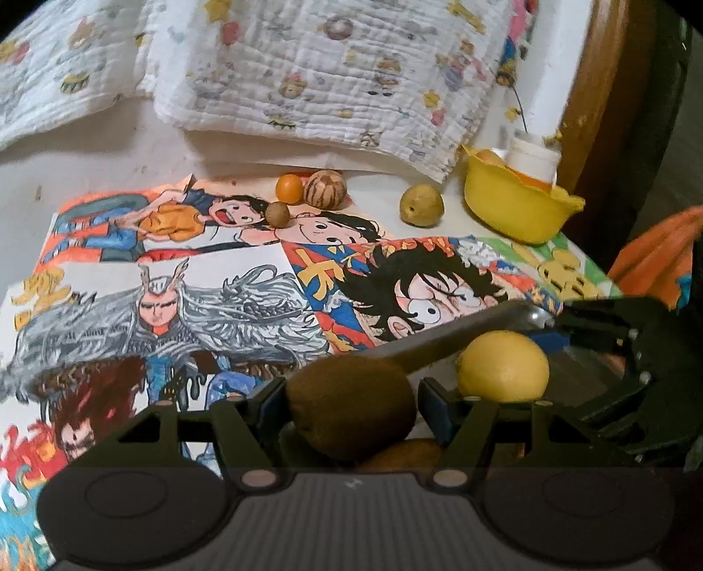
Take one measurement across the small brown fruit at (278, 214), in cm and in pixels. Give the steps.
Real size ≈ 2.7 cm
Endpoints: (272, 227), (284, 203)
Size in the image = √((284 - 272)² + (227 - 203)²) = 27 px
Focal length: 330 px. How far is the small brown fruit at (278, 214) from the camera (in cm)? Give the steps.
Depth = focal length · real size / size in the image = 330 · 2.7 / 27 = 33.0 cm
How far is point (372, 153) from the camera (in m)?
0.42
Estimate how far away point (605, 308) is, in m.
0.18
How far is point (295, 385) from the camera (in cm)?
13.4
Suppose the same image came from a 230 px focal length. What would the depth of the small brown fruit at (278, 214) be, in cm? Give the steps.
Depth = focal length · real size / size in the image = 230 · 2.7 / 27 = 23.0 cm
